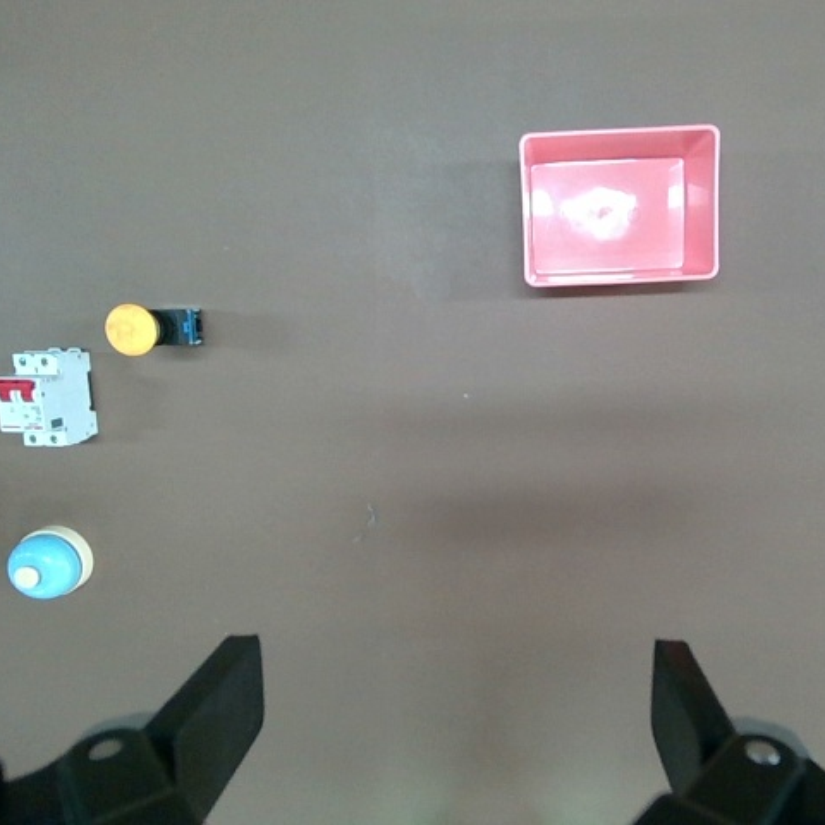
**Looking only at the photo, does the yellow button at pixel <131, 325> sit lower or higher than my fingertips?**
higher

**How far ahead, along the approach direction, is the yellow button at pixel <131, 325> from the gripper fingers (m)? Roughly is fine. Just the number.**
0.35

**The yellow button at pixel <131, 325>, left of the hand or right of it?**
left

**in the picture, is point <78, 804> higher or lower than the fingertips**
lower

